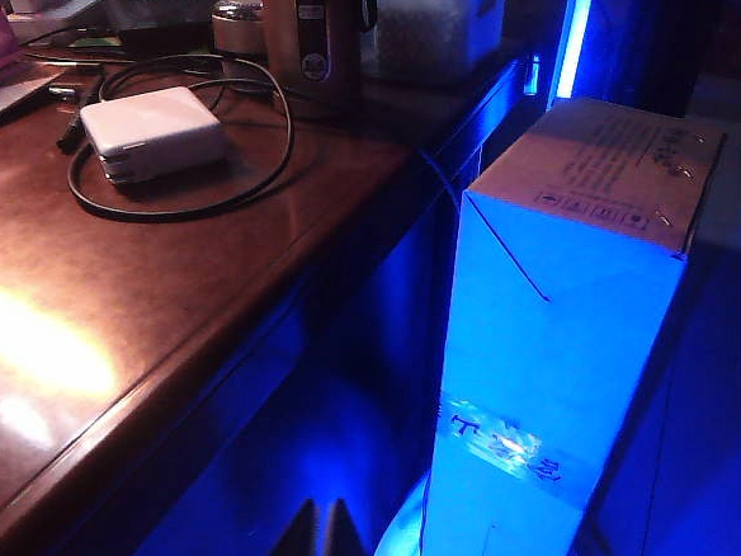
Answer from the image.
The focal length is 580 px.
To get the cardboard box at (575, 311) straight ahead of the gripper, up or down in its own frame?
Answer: down
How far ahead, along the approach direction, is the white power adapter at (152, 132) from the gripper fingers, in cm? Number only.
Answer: 30.9
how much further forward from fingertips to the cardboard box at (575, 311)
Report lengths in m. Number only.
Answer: 0.200
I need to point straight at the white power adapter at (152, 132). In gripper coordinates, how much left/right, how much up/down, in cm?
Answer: 14.5 left, 3.2 down
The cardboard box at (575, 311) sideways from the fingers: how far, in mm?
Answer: 112 right
